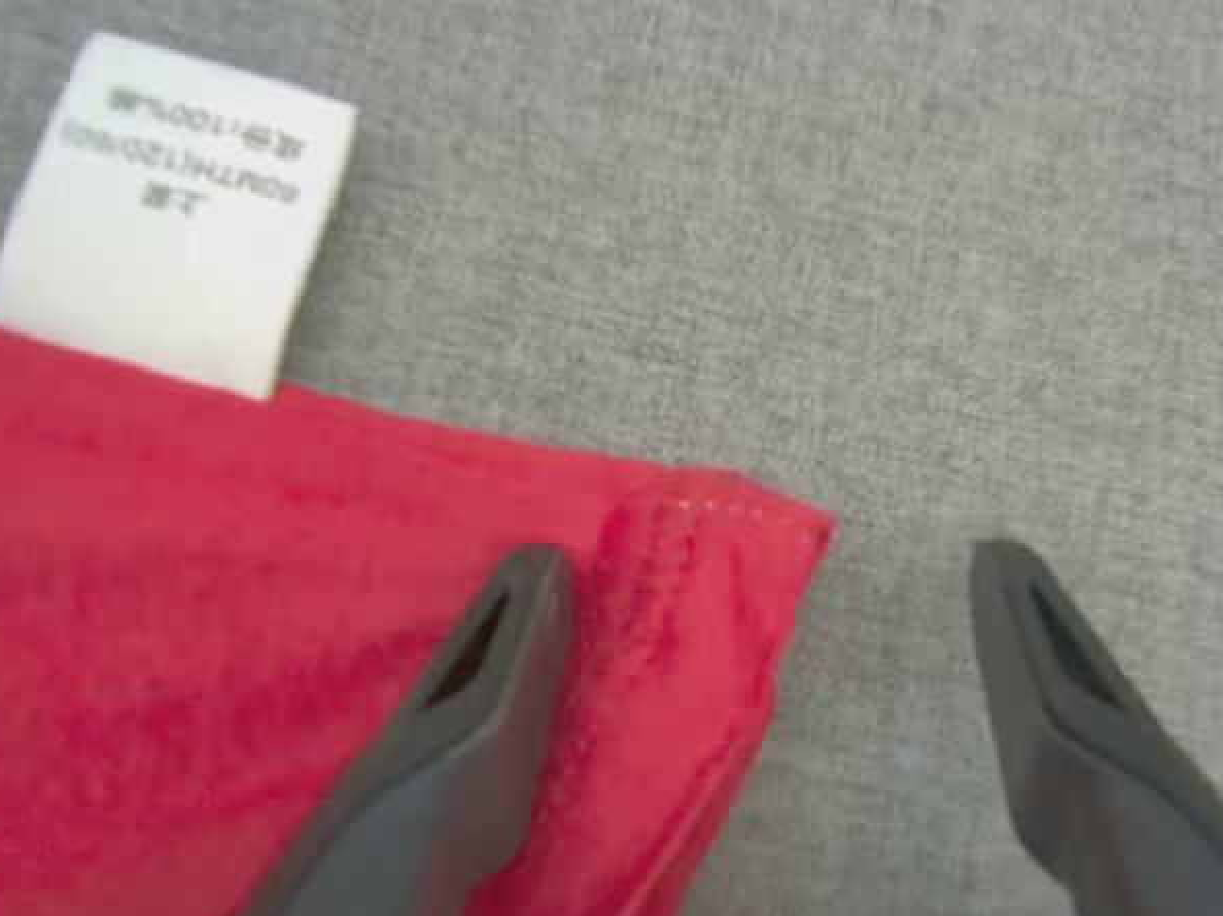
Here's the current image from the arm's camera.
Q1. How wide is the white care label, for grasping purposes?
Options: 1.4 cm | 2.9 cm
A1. 2.9 cm

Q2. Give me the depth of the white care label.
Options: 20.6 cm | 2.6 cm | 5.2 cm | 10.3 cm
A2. 10.3 cm

